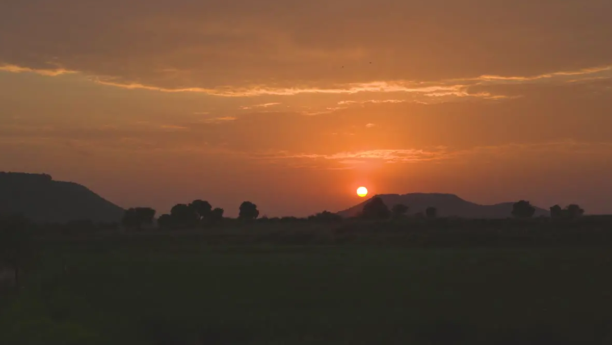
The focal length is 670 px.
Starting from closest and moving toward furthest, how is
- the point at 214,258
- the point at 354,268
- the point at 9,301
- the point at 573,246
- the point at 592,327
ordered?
the point at 592,327 → the point at 9,301 → the point at 354,268 → the point at 214,258 → the point at 573,246

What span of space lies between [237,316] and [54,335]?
27.8 feet

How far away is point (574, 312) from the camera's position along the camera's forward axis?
32115 mm

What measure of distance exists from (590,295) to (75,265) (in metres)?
40.7

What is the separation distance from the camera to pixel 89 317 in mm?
33287

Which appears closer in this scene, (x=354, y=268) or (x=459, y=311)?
(x=459, y=311)

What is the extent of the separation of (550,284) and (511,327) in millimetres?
9888

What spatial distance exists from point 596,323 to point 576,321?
85cm

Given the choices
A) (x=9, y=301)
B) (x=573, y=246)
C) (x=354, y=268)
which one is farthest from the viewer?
(x=573, y=246)

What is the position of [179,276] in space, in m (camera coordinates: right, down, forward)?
(-8.54, 7.02, 45.08)

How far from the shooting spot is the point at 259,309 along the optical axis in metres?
34.0

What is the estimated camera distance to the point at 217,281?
42.3m

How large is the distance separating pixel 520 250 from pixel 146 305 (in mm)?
38617

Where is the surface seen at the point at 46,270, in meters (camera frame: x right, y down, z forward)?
(-21.48, 8.08, 55.21)

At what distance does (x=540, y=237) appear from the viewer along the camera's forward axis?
252ft

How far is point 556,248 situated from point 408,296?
3200 cm

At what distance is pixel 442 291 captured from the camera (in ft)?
122

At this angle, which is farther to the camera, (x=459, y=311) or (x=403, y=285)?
(x=403, y=285)

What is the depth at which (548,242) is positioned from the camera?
73.7 meters

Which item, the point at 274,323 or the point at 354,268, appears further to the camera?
the point at 354,268

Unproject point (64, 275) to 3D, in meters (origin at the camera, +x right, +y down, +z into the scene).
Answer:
(-17.53, 7.44, 48.48)

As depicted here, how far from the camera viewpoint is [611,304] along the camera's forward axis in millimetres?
33345

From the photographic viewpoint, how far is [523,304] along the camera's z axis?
3395cm
